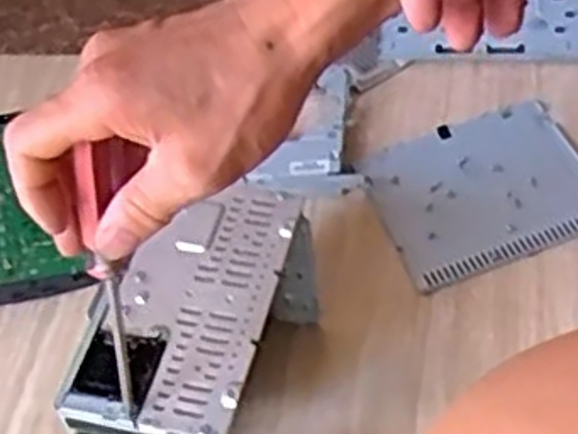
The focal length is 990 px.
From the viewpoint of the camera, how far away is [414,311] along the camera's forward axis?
0.76 m

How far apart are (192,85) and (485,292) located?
0.42m

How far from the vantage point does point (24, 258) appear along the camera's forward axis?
31.92 inches

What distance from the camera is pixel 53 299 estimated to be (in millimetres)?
807

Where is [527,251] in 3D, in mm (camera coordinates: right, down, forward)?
(189, 27, 776)

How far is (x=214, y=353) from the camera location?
57.8 cm

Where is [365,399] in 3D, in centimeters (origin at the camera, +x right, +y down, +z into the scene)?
(5.5, 13.1, 71.7)

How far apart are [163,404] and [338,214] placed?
31.3cm

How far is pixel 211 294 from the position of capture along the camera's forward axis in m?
0.60

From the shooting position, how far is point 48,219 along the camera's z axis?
1.401ft

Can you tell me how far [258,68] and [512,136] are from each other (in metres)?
0.51

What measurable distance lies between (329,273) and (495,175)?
0.17 metres

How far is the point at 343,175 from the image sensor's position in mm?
832

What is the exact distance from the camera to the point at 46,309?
80.5 cm

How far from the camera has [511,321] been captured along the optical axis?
0.74 m

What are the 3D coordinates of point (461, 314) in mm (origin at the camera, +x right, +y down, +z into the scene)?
(132, 74, 751)

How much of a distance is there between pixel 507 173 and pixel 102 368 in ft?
1.33

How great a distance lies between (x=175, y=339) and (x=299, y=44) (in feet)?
0.79
